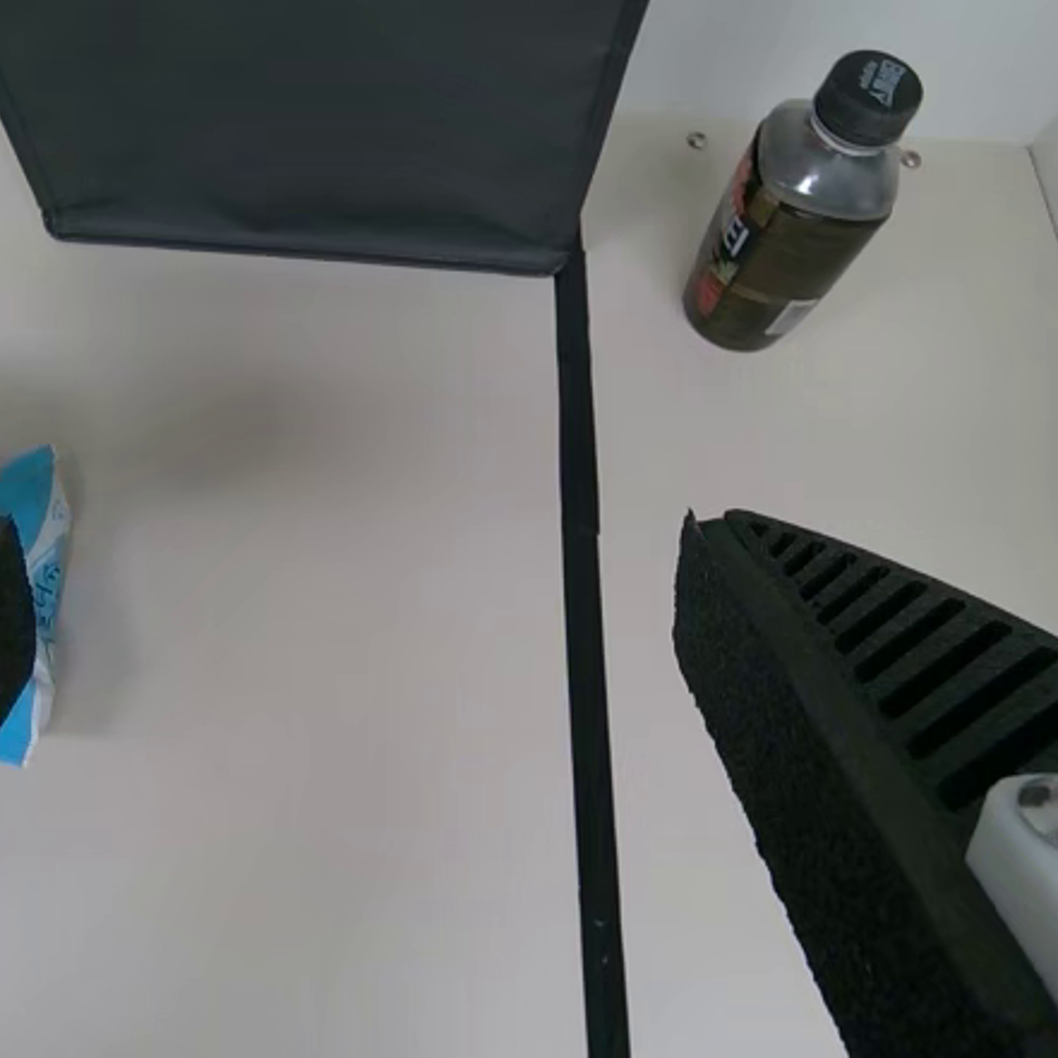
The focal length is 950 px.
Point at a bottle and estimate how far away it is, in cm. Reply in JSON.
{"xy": [816, 181], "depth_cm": 42.4}
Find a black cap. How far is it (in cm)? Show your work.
Position in the image: (869, 97)
Edge pixels: (845, 138), (894, 56)
Size in pixels = √((894 − 845)² + (138 − 56)²) = 96 px
Real size ≈ 3.9 cm
Distance = focal length × real size / size in pixels = 950 × 3.9 / 96 = 38.6 cm
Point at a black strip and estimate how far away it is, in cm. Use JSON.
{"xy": [572, 303], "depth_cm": 53.6}
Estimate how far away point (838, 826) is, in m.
0.07
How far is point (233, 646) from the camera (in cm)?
43.7
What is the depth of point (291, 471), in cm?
47.8
